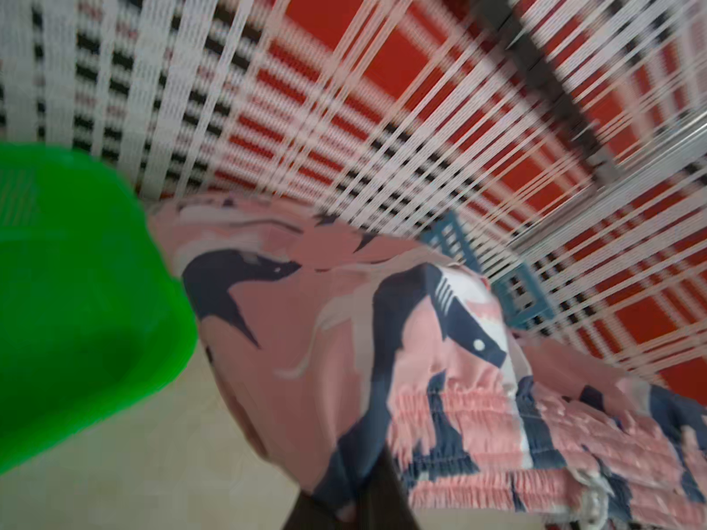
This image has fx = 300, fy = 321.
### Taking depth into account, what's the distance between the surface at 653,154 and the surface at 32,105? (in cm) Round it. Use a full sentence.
The real-world distance between the surface at 653,154 and the surface at 32,105 is approximately 100 cm.

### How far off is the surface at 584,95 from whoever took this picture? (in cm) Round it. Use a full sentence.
From where the picture was taken, the surface at 584,95 is about 48 cm away.

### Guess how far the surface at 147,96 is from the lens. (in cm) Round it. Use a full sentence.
From the viewpoint of this photo, the surface at 147,96 is 35 cm away.

